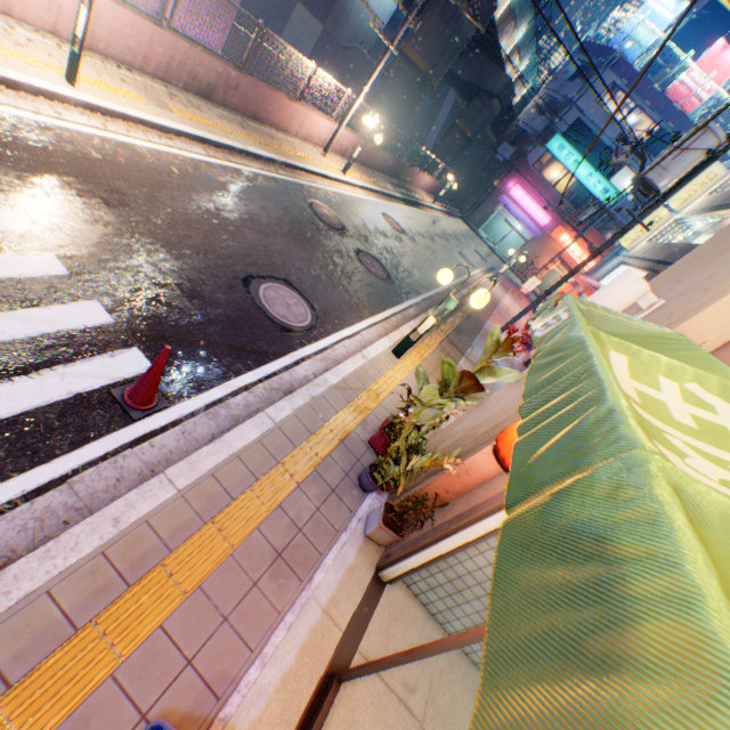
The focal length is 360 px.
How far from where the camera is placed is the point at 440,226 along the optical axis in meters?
24.2

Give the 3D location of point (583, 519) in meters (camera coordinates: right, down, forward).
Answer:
(0.39, 0.28, 0.66)

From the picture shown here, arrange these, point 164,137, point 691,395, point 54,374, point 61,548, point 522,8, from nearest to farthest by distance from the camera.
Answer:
1. point 691,395
2. point 61,548
3. point 54,374
4. point 164,137
5. point 522,8

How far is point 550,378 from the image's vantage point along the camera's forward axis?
4.82ft

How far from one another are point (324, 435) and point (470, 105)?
112 ft

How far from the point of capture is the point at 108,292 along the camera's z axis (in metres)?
4.35

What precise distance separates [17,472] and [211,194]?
6.29 metres

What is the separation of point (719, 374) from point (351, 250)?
952cm

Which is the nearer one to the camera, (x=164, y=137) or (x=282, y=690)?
(x=282, y=690)

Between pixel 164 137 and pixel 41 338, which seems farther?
pixel 164 137

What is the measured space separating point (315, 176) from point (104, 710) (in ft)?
44.7

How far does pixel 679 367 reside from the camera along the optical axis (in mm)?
1650

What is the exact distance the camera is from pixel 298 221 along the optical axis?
935cm

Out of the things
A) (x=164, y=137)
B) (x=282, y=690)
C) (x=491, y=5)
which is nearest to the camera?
(x=282, y=690)

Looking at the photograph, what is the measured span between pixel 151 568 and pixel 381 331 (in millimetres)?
6405

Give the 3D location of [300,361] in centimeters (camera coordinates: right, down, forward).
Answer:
(-103, -6, 586)

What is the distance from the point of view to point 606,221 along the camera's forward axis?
104 feet

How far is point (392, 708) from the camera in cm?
325

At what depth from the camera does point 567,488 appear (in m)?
0.75

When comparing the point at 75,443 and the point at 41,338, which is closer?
the point at 75,443

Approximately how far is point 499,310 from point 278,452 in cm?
1586

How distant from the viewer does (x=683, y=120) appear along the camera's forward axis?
27.8 metres

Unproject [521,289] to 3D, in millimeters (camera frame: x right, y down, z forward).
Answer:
(10037, -4854, 23359)
